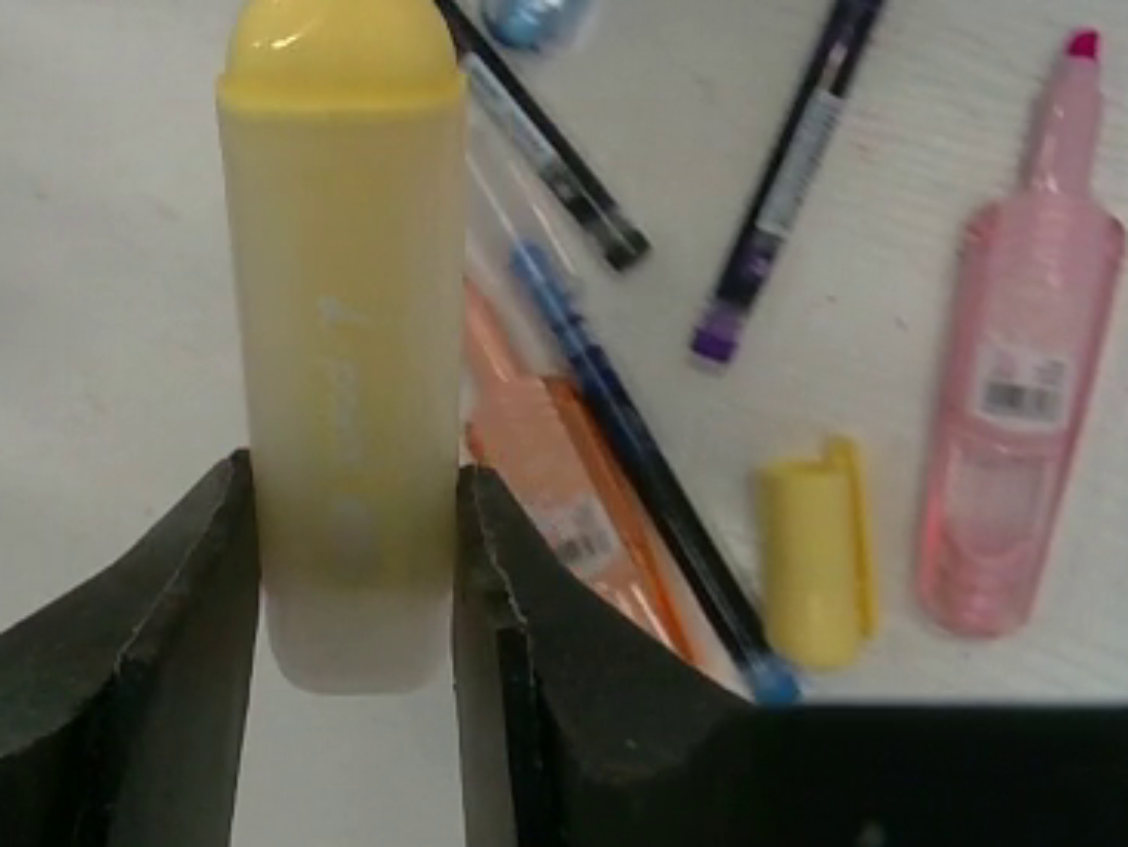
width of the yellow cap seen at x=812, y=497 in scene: 2.0 centimetres.
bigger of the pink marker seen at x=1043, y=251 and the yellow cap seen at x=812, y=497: The pink marker.
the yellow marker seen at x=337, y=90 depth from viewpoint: 11.4 centimetres.
